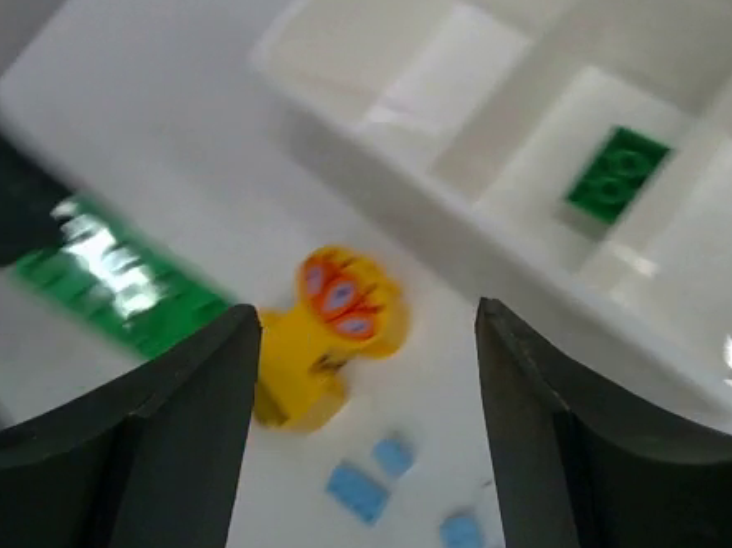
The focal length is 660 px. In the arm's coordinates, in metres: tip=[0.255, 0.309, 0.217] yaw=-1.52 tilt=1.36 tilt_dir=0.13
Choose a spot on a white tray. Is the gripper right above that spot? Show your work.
White tray: pixel (488, 28)
Where the gripper would land: (520, 441)
Offset right in the picture ≈ 0.007 m (measured parallel to the ground, though from here the point appears left of the landing spot)
Offset up in the picture ≈ 0.240 m
Picture right, in the arm's axes = (cos(yaw), sin(yaw)) = (cos(-1.52), sin(-1.52)) = (0.051, -0.999)
Picture up, in the arm's axes = (-sin(yaw), cos(yaw)) = (0.999, 0.051)
Move = offset right · picture right + offset up · picture up = 0.007 · (0.051, -0.999) + 0.240 · (0.999, 0.051) = (0.240, 0.005) m
New position = tip + move = (0.255, 0.309) + (0.240, 0.005) = (0.495, 0.314) m
Distance to move = √(0.240² + 0.005²) = 0.240 m
Lined up (within 0.02 m)? 0.240 ≥ 0.02, so no
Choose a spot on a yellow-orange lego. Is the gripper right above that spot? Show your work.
Yellow-orange lego: pixel (347, 314)
Where the gripper would land: (520, 441)
Offset right in the picture ≈ -0.075 m
Offset up in the picture ≈ 0.062 m
Picture right, in the arm's axes = (cos(yaw), sin(yaw)) = (cos(-1.52), sin(-1.52)) = (0.051, -0.999)
Picture up, in the arm's axes = (-sin(yaw), cos(yaw)) = (0.999, 0.051)
Move = offset right · picture right + offset up · picture up = -0.075 · (0.051, -0.999) + 0.062 · (0.999, 0.051) = (0.058, 0.078) m
New position = tip + move = (0.255, 0.309) + (0.058, 0.078) = (0.313, 0.387) m
Distance to move = √(0.058² + 0.078²) = 0.097 m
Lined up (within 0.02 m)? 0.097 ≥ 0.02, so no
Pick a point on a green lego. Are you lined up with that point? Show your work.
Green lego: pixel (627, 160)
Where the gripper would land: (520, 441)
Offset right in the picture ≈ 0.069 m
Offset up in the picture ≈ 0.119 m
Picture right, in the arm's axes = (cos(yaw), sin(yaw)) = (cos(-1.52), sin(-1.52)) = (0.051, -0.999)
Picture up, in the arm's axes = (-sin(yaw), cos(yaw)) = (0.999, 0.051)
Move = offset right · picture right + offset up · picture up = 0.069 · (0.051, -0.999) + 0.119 · (0.999, 0.051) = (0.122, -0.063) m
New position = tip + move = (0.255, 0.309) + (0.122, -0.063) = (0.377, 0.246) m
Distance to move = √(0.122² + (-0.063)²) = 0.137 m
Lined up (within 0.02 m)? 0.137 ≥ 0.02, so no
